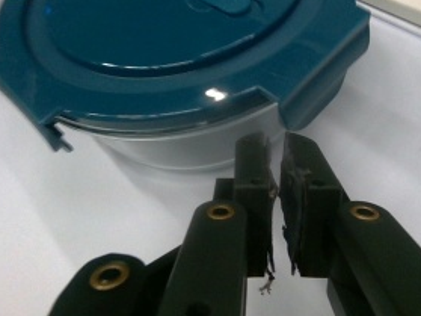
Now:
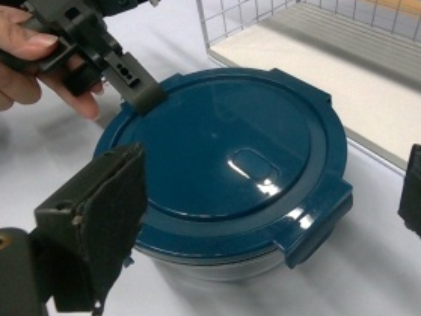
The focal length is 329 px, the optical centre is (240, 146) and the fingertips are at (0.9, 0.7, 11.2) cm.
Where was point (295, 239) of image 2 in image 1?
[292, 83]
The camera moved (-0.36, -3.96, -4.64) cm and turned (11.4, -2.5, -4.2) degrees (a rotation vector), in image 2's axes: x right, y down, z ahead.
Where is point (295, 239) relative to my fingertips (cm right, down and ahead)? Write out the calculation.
Match in image 1: (292, 83)
Lens distortion: small
With the camera's turn undone = (292, 83) rotated by (-11.4, 2.5, 4.2) degrees = (308, 153)
Disparity in y = 153 - 239 = -86 px
Pixels from centre = 153 - 146 = 7 px
Depth = (focal length · move down - pixels from centre · move ahead) / disparity = (329 · (-3.96) - 7 · (-4.64)) / (-86) = (-1302.84 - (-32.48)) / (-86) = -1270.36 / (-86) = 14.8 cm
Right of the camera = (x - centre x) · depth / focal length = (295 - 240) · 14.8 / 329 = 2.5 cm
Down from the camera = (y - centre y) · depth / focal length = (239 - 146) · 14.8 / 329 = 4.2 cm
From the fingertips = (right, down, depth) - fingertips = (2.5, 4.2, 14.8) - (0.9, 0.7, 11.2) = (1.6, 3.5, 3.6) cm
Between the fingers? no
